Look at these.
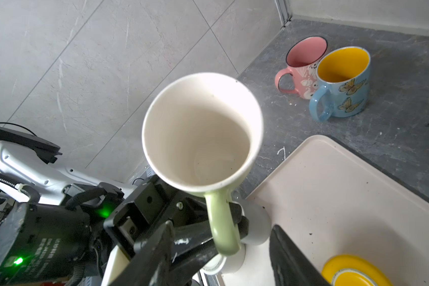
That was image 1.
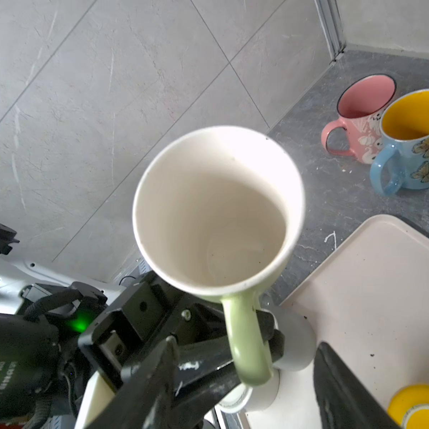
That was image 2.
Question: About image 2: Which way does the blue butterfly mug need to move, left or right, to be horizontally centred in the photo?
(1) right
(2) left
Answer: 2

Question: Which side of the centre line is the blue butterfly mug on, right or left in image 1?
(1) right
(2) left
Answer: 1

